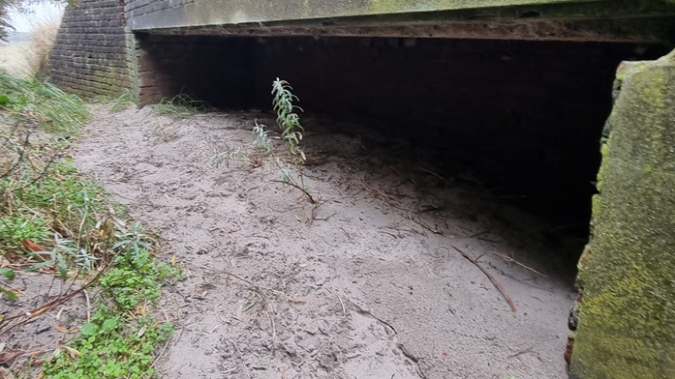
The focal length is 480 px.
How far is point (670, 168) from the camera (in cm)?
55.7
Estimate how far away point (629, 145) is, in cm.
58.6
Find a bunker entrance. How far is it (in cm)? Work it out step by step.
Position in the image: (435, 98)
Endpoints: (140, 55), (605, 121)
Size in pixels = sqrt((605 - 140)**2 + (121 - 55)**2) = 470 px
Real size ~ 175.1 cm
Depth = focal length * real size / size in pixels = 480 * 175.1 / 470 = 178.8 cm
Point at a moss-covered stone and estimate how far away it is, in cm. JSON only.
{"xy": [663, 212], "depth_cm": 56.4}
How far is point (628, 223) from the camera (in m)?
0.590
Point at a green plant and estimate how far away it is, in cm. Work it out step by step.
Position in the image: (291, 136)
Endpoints: (281, 79), (311, 202)
Size in pixels = sqrt((311 - 281)**2 + (202 - 79)**2) = 127 px
Real size ~ 35.3 cm
Depth = focal length * real size / size in pixels = 480 * 35.3 / 127 = 133.4 cm
